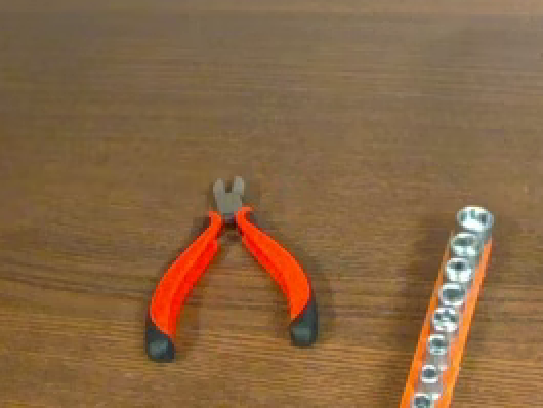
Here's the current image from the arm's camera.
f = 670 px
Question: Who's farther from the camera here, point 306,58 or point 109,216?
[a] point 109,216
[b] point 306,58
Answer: [b]

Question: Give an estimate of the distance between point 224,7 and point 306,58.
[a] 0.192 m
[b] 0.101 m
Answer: [b]

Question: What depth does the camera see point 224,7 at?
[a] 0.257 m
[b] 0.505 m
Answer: [b]

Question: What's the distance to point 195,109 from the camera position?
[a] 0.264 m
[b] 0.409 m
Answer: [b]

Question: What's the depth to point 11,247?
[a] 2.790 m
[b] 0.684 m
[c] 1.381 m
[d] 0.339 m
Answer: [d]

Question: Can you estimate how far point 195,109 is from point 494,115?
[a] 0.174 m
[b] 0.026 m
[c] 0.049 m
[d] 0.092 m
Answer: [a]

